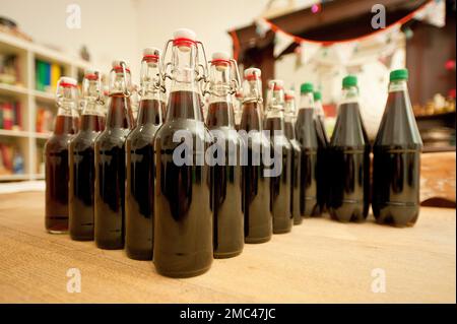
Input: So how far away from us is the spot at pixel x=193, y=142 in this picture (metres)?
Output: ~0.338 m
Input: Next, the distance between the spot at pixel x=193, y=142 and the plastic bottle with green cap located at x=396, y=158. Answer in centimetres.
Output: ~40.3 cm
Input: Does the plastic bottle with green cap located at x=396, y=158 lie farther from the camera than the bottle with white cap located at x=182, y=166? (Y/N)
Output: Y
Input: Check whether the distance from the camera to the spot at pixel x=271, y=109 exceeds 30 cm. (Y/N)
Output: Y
